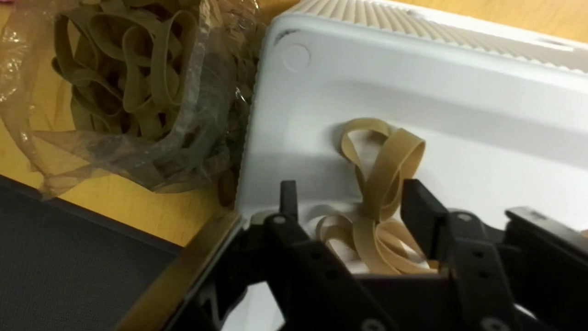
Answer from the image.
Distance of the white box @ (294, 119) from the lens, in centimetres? Approximately 18.2 cm.
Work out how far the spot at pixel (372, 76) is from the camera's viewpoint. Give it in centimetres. Its depth is about 16.5 cm.
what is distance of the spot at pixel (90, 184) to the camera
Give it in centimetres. 45.2 cm from the camera.
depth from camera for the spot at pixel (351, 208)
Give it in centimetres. I'd estimate 20.6 cm.
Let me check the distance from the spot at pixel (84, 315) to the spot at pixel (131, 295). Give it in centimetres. roughly 5.3 cm
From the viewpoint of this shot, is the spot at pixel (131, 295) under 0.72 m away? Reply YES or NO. YES
